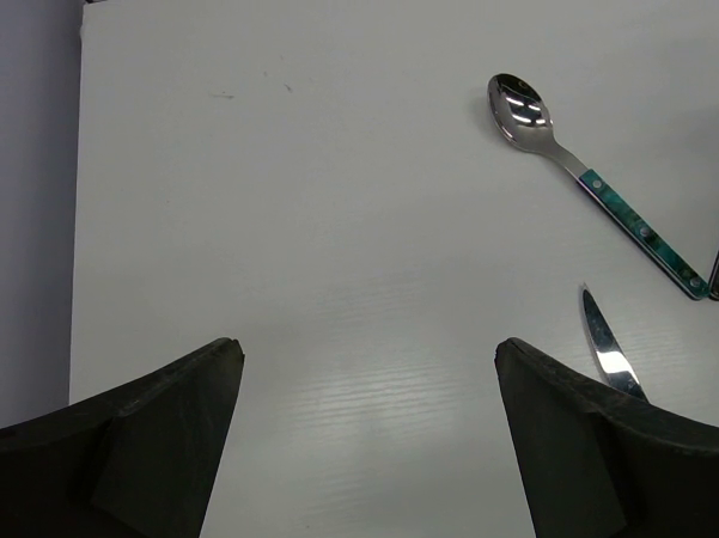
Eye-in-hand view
If the gripper was sweeping rightward in the camera view to line up with the teal handle and stopped now, which describes its error, stopped short or overshot?
stopped short
Which of the gripper's sides, left or right, faces the teal handle from the wrist camera's view?
right
